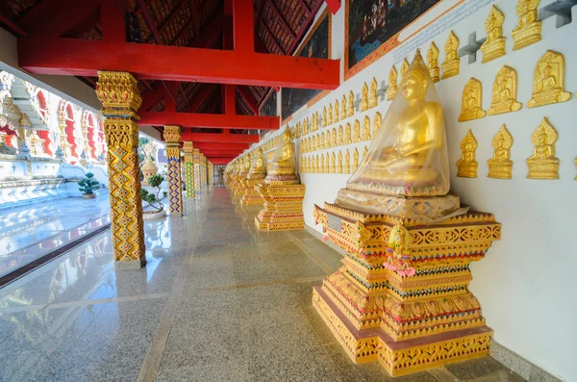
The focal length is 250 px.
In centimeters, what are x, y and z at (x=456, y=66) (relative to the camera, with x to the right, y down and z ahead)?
(135, -100, 201)

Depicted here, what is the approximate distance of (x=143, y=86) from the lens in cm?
624

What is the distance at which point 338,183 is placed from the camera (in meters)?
4.05

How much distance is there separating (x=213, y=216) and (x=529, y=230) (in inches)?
271

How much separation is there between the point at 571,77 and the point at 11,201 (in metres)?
14.6

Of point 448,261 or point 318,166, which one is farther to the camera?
point 318,166

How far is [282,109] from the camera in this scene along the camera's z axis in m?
7.84

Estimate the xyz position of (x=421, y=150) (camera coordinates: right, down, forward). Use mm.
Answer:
(980, -297, 1844)

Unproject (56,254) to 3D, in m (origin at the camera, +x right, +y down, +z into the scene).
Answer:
(-3.76, 1.03, 4.05)

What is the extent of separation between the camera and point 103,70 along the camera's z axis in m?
3.03

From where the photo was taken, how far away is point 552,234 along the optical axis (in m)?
1.44

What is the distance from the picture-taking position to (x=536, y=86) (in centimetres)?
150

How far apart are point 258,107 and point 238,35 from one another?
29.1 feet

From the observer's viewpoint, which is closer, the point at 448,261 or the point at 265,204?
the point at 448,261

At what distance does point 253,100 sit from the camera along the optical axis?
12.2 meters

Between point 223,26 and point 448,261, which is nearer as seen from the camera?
point 448,261

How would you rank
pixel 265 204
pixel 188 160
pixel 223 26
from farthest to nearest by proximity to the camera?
pixel 188 160 > pixel 223 26 > pixel 265 204

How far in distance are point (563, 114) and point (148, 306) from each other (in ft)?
11.3

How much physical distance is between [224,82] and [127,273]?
9.60 feet

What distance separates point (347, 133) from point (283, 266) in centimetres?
214

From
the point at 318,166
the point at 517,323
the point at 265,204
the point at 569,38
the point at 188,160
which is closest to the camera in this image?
the point at 569,38

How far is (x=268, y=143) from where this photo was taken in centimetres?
952

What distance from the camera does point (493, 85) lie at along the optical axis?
1.75 m
